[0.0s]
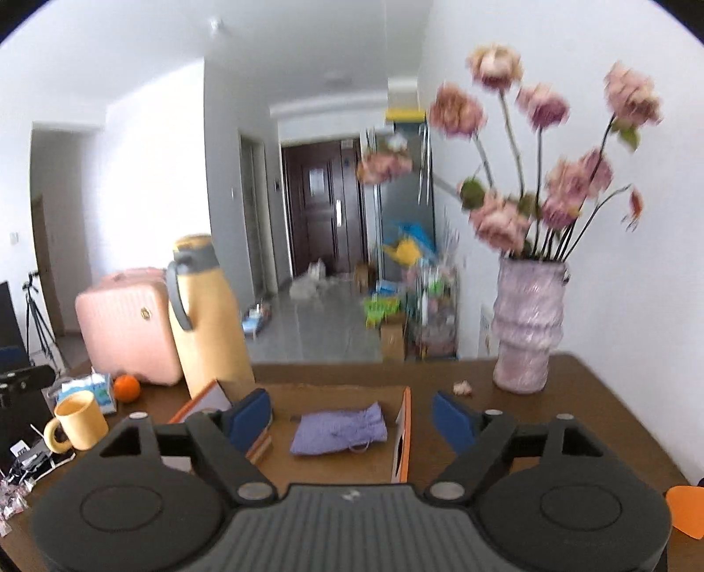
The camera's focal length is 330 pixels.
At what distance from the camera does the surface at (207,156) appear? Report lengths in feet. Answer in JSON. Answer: {"answer_ft": 8.1}
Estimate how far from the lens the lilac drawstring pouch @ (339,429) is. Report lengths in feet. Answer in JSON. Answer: {"answer_ft": 1.4}
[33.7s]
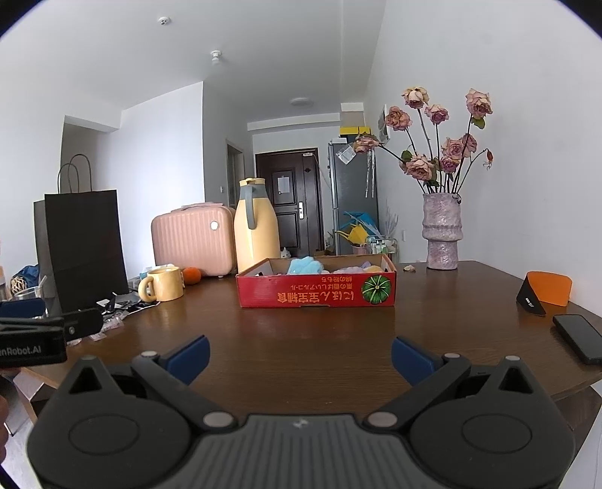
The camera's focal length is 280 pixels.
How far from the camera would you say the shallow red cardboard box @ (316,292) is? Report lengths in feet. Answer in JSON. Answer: {"answer_ft": 1.9}
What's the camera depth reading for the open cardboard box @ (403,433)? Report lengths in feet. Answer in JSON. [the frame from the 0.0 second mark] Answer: {"answer_ft": 1.3}
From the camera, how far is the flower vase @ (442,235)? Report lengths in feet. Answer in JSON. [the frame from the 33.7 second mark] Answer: {"answer_ft": 2.6}
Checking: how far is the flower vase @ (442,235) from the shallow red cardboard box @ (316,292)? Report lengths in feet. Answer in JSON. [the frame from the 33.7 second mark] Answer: {"answer_ft": 1.6}
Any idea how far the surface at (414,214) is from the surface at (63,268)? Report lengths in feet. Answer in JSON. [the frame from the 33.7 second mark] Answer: {"answer_ft": 6.4}
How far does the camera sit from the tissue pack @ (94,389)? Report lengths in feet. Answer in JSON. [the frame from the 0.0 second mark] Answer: {"answer_ft": 1.7}
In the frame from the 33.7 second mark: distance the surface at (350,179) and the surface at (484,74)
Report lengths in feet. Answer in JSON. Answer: {"answer_ft": 8.9}
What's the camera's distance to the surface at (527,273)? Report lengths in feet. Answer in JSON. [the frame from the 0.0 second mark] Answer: {"answer_ft": 1.5}
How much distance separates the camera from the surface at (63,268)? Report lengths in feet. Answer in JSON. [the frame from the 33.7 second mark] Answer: {"answer_ft": 1.7}
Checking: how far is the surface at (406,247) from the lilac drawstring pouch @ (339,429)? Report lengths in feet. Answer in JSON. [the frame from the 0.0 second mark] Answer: {"answer_ft": 7.8}
